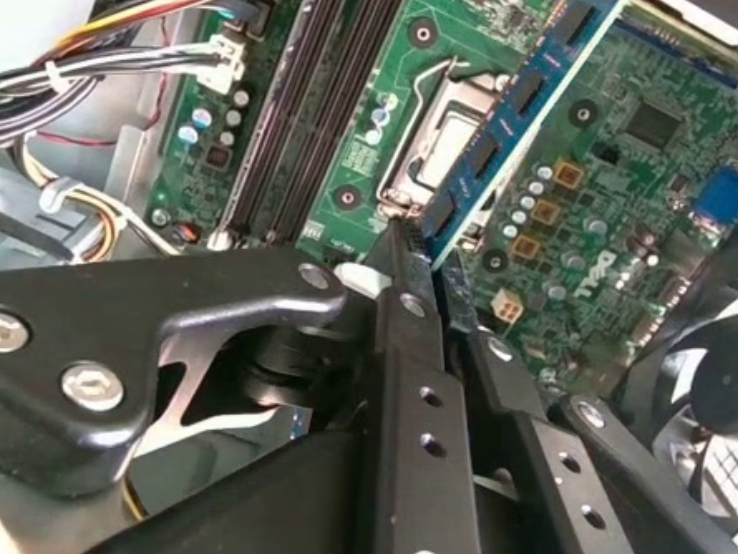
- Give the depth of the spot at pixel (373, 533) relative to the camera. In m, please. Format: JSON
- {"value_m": 0.068}
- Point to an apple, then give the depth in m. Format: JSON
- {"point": null, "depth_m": null}
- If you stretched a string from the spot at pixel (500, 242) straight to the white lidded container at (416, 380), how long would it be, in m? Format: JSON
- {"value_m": null}
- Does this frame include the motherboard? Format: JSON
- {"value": true}
